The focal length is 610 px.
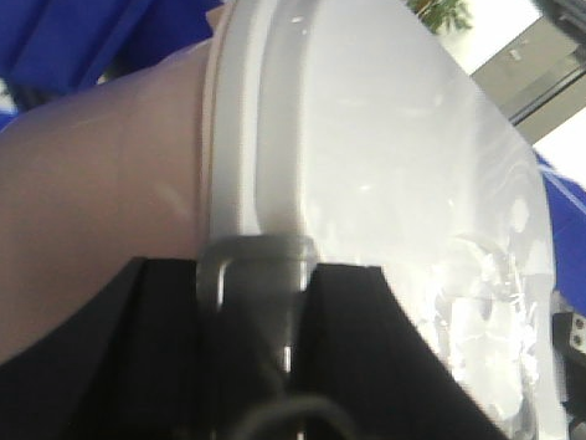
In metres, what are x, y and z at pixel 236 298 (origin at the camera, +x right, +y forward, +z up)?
(-0.010, 0.107, -0.014)

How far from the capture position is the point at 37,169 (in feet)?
0.547

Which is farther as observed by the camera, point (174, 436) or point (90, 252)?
point (90, 252)

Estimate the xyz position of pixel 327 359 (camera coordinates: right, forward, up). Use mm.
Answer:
(5, 87, -19)

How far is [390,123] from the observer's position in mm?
162

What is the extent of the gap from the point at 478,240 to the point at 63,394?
0.478 ft

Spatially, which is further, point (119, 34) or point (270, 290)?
point (119, 34)

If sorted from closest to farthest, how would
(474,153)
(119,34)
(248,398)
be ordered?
1. (248,398)
2. (474,153)
3. (119,34)

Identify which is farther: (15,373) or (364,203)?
(364,203)

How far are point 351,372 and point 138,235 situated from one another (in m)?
0.073

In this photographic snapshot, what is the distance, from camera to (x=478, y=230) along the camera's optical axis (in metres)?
0.191

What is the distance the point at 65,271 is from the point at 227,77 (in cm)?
7.0

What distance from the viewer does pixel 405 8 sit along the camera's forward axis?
0.183 m

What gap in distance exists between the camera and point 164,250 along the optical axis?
0.436 ft

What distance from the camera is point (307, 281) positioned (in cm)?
11.1

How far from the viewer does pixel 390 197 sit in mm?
157

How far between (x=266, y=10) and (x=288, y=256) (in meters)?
0.056

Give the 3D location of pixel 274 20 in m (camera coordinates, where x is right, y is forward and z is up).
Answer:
(-0.004, 0.134, 0.044)

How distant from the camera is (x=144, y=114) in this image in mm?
142

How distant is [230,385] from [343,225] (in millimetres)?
50

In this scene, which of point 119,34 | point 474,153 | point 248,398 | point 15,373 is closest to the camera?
point 15,373

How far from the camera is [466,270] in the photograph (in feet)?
0.593

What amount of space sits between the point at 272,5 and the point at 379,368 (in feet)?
0.281
